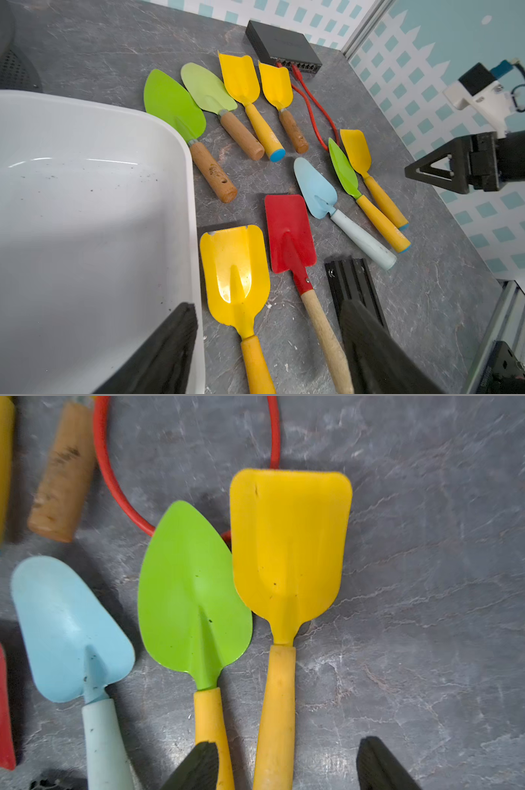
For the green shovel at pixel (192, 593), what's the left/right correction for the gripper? Roughly 67 mm to the left for the green shovel at pixel (192, 593).
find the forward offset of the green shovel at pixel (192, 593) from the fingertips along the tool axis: Approximately 100 mm.
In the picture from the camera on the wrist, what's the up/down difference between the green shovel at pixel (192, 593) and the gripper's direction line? Go 23 mm up.
